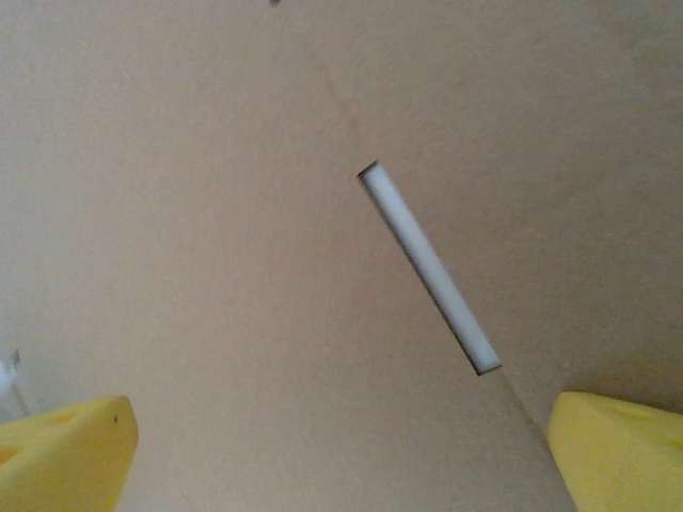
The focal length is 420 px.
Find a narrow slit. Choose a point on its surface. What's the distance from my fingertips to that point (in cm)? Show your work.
Where the fingertips would meet: at (343, 415), depth ≈ 9.3 cm
Narrow slit: at (380, 187), depth ≈ 10.7 cm
Ahead = object depth − fingertip depth = 10.7 − 9.3 = 1.4 cm
Right of the fingertips ≈ 1.0 cm
Down from the fingertips ≈ -5.3 cm
Distance = √(ahead² + right² + down²) = √(1.4² + 1.0² + (-5.3)²) = 5.6 cm
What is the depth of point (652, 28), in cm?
7.2
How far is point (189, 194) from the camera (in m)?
0.150
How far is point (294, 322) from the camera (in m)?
0.133
